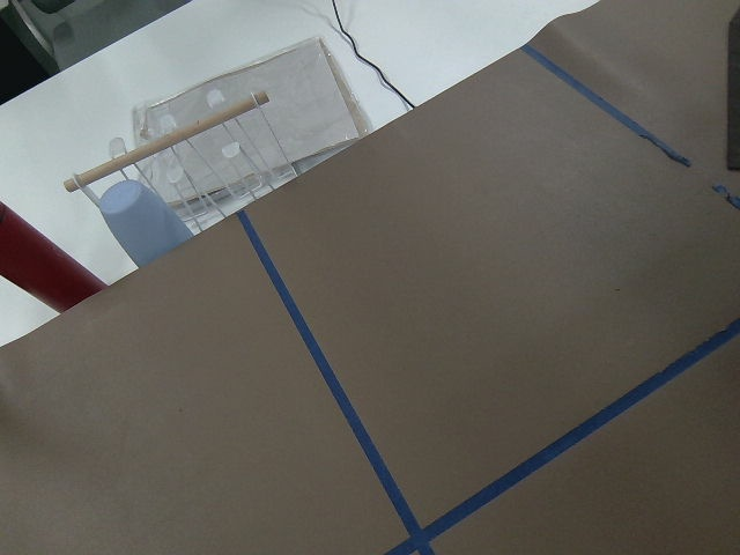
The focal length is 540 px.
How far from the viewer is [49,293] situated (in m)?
0.63

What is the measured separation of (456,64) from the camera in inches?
32.63

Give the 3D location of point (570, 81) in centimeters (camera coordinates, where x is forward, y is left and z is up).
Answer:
(61.7, -23.0, 22.9)

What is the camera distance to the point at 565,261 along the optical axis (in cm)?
50.5

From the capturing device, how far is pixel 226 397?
1.674 ft

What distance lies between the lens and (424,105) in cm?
64.7

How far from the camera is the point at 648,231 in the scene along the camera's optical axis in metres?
0.50

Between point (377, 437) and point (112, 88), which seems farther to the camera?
point (112, 88)

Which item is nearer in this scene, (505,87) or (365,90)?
(505,87)

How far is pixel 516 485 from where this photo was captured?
0.42 metres

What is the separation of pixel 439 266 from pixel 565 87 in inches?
10.65

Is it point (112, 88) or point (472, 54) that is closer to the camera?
point (472, 54)

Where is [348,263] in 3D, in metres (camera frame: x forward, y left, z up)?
(0.557, 0.023, 0.018)

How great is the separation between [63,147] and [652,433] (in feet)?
3.21

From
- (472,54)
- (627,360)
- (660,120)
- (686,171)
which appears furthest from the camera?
(472,54)

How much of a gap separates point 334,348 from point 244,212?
212 mm

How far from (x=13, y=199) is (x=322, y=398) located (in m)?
0.72

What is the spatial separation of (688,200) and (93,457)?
61.4 centimetres

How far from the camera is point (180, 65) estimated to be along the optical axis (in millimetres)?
980

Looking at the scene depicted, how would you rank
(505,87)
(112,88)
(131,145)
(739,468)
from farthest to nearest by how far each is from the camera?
(112,88), (131,145), (505,87), (739,468)

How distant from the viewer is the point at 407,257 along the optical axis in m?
0.55

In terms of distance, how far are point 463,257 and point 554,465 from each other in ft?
0.68

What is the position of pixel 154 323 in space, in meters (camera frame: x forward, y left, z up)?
(0.570, 0.229, -0.045)
